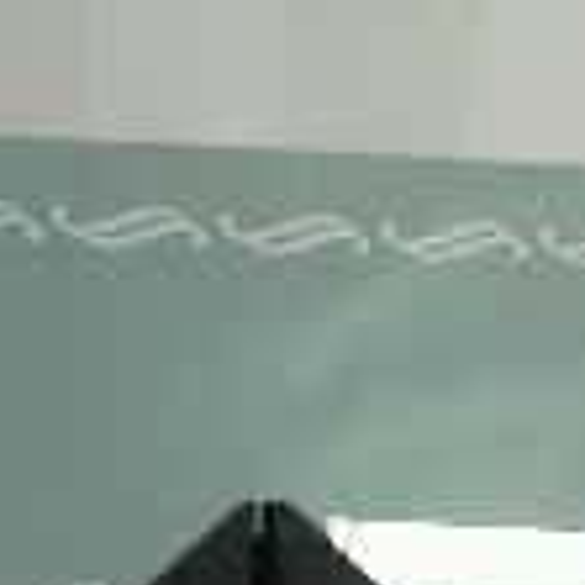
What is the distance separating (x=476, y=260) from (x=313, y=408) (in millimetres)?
53

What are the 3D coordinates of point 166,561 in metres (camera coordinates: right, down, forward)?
(-0.033, 0.069, 0.309)

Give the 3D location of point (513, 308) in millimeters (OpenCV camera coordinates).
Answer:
(53, 4, 291)

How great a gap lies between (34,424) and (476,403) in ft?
0.356

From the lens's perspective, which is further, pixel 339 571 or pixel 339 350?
pixel 339 350

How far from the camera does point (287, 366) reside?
0.951 feet

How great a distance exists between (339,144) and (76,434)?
0.311 ft

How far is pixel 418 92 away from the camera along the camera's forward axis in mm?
265

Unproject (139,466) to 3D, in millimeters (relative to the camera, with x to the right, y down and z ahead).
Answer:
(-38, 43, 297)

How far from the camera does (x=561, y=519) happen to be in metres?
0.319

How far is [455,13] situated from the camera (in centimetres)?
25.9

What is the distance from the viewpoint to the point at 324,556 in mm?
168

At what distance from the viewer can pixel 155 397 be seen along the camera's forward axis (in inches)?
11.40

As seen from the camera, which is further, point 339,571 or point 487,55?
point 487,55

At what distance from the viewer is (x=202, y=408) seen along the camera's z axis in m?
0.292

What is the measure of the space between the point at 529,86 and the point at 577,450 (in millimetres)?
97

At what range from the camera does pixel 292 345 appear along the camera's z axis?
11.33 inches

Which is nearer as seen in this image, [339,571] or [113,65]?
[339,571]

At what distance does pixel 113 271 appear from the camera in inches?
10.79

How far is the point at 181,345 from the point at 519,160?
89mm
